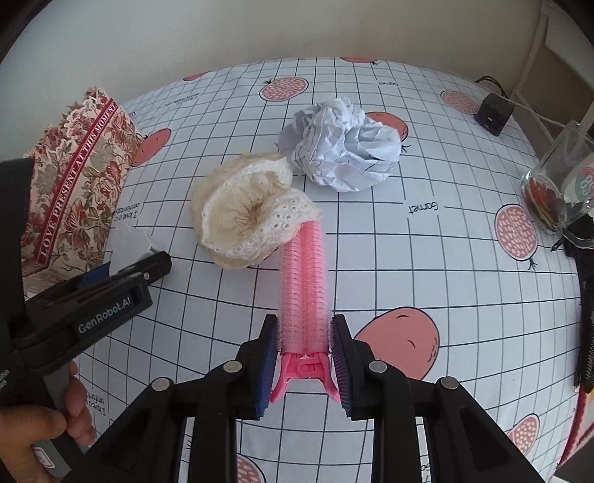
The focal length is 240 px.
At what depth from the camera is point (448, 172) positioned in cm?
19.8

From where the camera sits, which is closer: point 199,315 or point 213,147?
point 199,315

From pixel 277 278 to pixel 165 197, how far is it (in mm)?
154

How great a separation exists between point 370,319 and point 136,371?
0.202m

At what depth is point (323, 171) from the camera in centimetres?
16.7

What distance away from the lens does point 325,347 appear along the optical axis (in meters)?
0.100

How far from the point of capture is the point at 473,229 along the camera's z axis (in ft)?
0.563

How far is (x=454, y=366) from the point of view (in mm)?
131

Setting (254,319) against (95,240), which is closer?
(254,319)

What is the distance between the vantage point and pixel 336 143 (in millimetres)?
150

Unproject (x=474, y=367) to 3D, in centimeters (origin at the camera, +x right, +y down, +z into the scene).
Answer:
(13.6, 9.3, 12.7)

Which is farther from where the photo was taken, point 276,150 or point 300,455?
point 276,150

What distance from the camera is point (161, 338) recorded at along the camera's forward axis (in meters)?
0.164

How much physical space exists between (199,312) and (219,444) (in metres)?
0.141

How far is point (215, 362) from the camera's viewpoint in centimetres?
15.3

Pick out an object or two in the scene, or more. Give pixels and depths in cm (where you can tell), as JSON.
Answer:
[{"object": "glass mug", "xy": [567, 190]}, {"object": "crumpled white paper ball", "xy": [341, 147], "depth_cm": 15.4}, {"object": "cream lace scrunchie", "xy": [247, 213]}, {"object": "black adapter", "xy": [493, 114]}, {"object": "pink hair-roller clip", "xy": [305, 280], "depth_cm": 11.7}, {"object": "floral bag", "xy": [75, 182]}]

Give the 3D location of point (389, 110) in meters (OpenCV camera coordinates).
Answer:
(0.109, -0.159, 0.242)

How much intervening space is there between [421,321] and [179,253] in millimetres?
204
